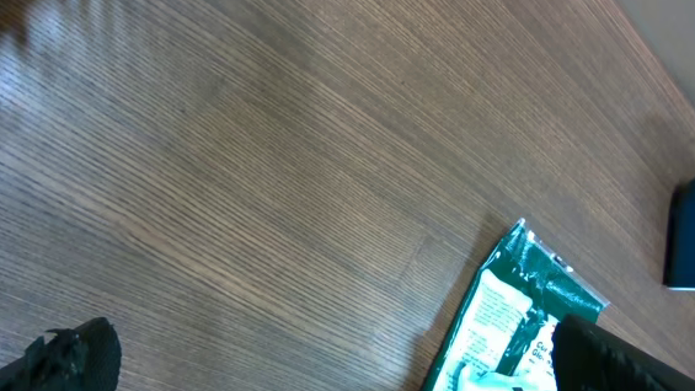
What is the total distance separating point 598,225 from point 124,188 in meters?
0.37

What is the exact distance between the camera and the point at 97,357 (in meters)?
0.08

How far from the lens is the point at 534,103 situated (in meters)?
0.32

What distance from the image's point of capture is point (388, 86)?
26.5 cm

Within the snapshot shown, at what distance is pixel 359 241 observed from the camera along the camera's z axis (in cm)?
25.8

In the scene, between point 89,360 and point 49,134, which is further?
point 49,134

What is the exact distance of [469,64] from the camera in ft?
0.96

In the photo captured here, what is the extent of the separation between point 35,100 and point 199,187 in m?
0.09

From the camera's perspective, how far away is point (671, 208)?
398mm

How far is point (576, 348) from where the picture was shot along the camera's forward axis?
0.08 metres

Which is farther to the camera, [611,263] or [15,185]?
[611,263]

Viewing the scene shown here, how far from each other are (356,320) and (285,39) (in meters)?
0.18

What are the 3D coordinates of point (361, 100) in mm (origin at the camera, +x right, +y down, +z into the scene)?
(9, -61, 257)

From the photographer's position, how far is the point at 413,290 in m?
0.28

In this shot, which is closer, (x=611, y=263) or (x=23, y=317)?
(x=23, y=317)

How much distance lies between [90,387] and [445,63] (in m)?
0.27

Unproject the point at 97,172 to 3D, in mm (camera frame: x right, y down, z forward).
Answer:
(-125, -11, 199)

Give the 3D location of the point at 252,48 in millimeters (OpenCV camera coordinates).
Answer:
(-54, -84, 229)

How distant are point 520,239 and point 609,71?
182 mm

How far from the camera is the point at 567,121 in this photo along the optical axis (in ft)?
1.10

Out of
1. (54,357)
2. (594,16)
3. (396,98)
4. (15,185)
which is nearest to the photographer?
(54,357)

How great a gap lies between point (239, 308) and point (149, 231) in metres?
0.07

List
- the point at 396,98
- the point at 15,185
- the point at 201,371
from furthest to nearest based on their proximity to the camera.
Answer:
the point at 396,98, the point at 201,371, the point at 15,185
